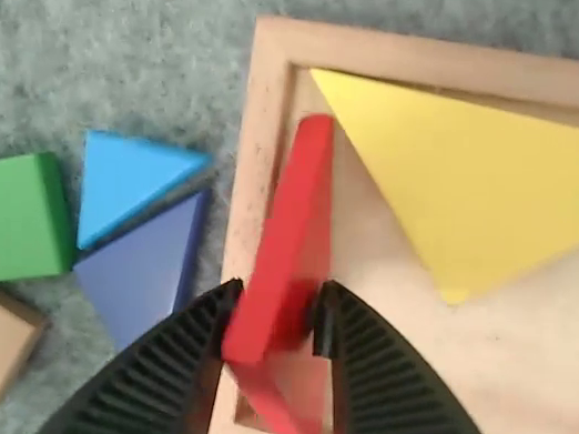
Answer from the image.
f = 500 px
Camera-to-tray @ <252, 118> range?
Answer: 12.7 cm
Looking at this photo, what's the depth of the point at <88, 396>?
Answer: 8.5 cm
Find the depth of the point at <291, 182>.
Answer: 11.8 cm
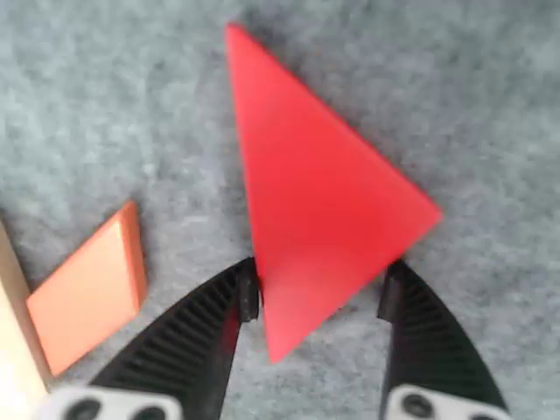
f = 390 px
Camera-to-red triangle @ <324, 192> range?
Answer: 9.5 cm
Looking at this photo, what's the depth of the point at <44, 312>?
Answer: 11.8 cm
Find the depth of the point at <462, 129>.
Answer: 9.1 cm
